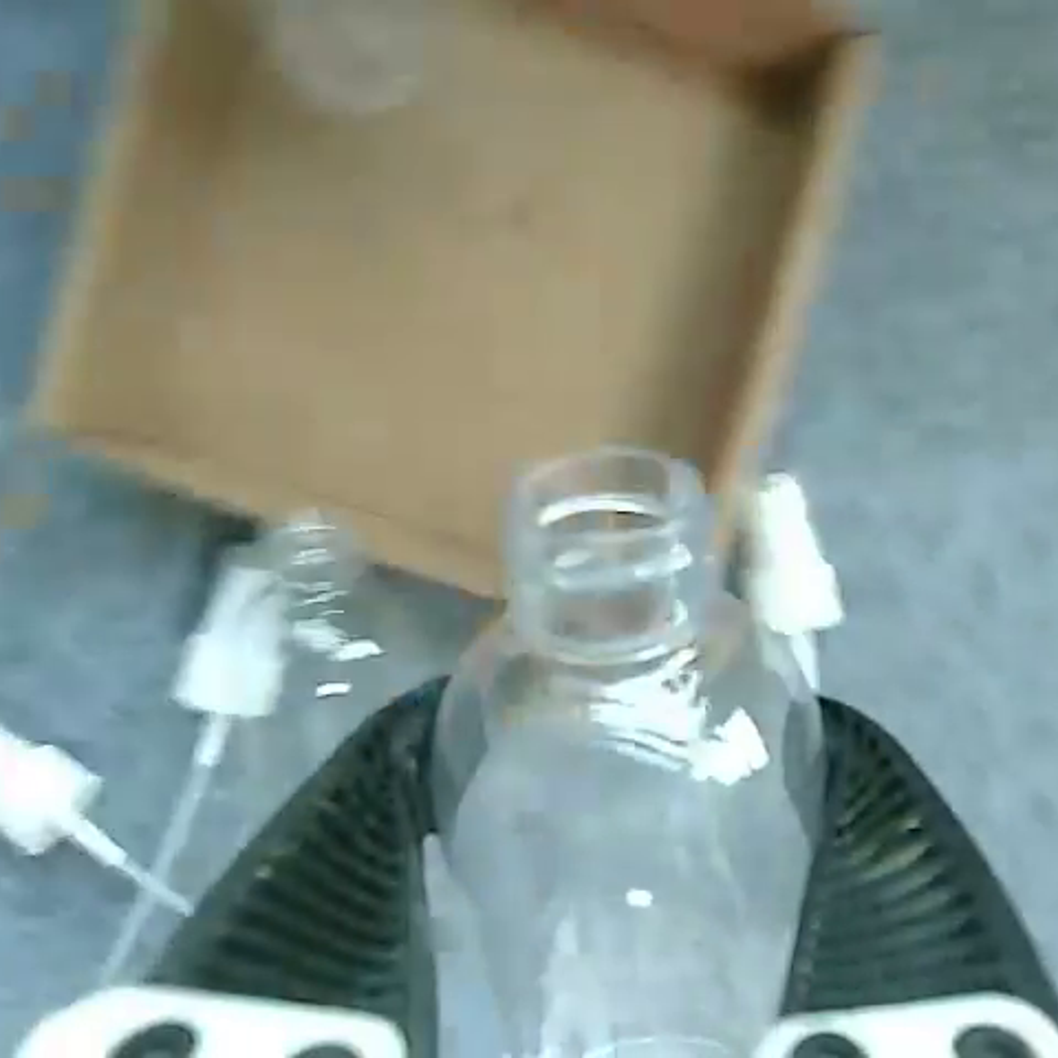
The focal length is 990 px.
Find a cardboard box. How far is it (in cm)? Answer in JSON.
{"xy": [549, 258], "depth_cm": 26.4}
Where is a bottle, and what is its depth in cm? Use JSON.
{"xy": [613, 671], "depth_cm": 9.7}
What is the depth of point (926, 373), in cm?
27.8
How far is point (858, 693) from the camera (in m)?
0.280
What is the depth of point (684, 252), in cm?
26.7
